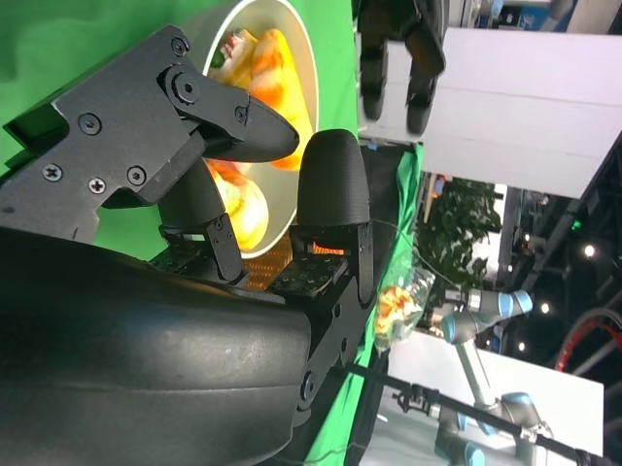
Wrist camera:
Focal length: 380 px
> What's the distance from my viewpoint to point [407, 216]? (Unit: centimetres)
121.4
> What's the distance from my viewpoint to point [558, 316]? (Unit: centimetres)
525.1
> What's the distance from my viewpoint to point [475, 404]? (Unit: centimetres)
155.3
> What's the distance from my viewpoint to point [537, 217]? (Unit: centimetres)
515.6
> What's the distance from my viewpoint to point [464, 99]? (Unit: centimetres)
239.4
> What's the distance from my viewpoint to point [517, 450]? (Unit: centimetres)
148.3
